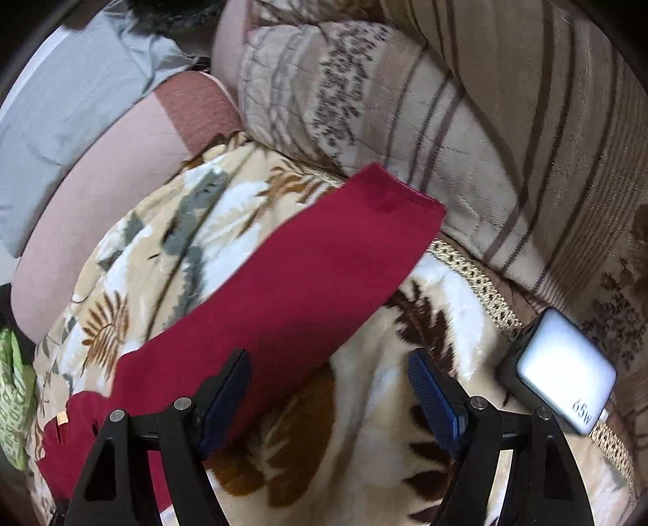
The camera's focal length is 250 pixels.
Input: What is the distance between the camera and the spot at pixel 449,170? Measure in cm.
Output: Looks like 13.9 cm.
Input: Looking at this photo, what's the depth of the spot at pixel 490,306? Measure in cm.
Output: 13.0 cm from the camera.
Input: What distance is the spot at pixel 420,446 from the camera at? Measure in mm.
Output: That's 99 mm.
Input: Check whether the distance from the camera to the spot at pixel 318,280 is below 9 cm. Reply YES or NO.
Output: NO
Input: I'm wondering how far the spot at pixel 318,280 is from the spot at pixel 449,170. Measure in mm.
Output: About 116 mm apart.
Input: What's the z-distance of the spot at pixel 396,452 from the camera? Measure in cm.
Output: I'd say 10.1 cm.
